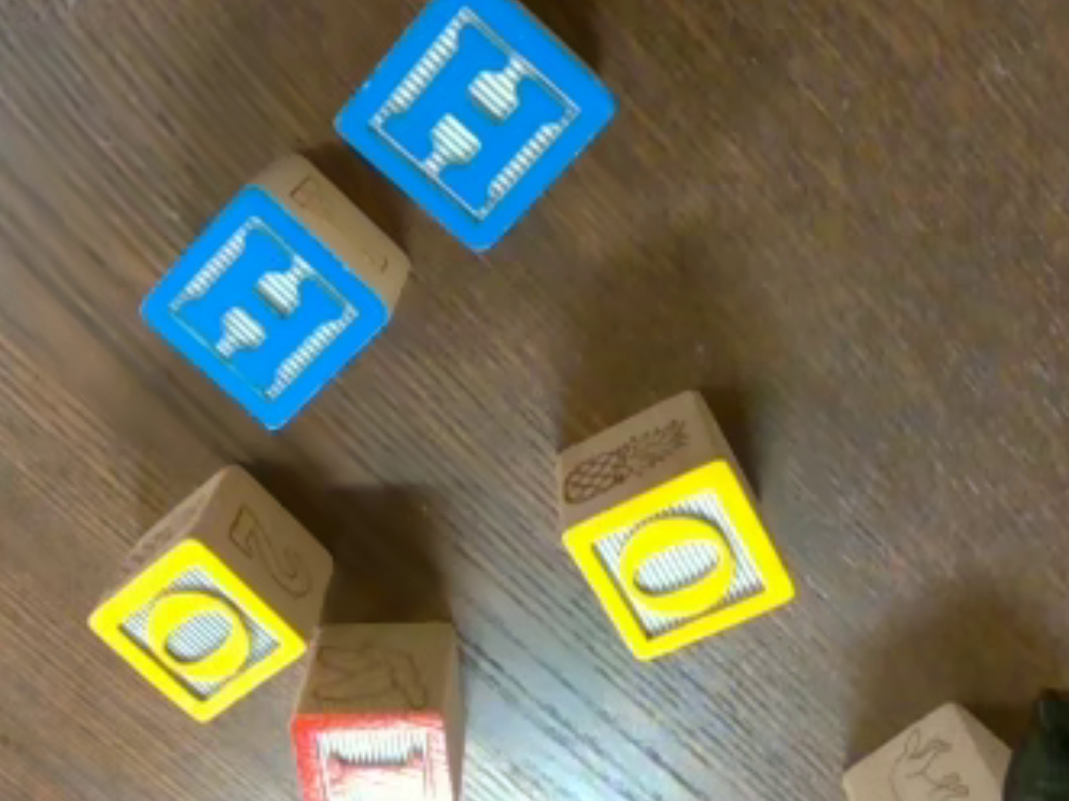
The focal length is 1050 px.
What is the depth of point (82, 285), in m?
0.201
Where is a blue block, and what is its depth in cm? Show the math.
Pixel: (266, 311)
Opposite edges: (194, 246), (335, 374)
Size in the image = sqrt((335 - 194)^2 + (374 - 246)^2) = 190 px
True size ≈ 3.0 cm
Depth = focal length * true size / size in the image = 1050 * 3.0 / 190 = 16.6 cm
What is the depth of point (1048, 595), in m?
0.207
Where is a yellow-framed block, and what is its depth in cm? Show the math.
Pixel: (708, 479)
Opposite edges: (603, 601), (763, 524)
Size in the image = sqrt((763 - 603)^2 + (601 - 524)^2) = 178 px
True size ≈ 3.0 cm
Depth = focal length * true size / size in the image = 1050 * 3.0 / 178 = 17.7 cm
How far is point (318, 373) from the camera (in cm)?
16.9
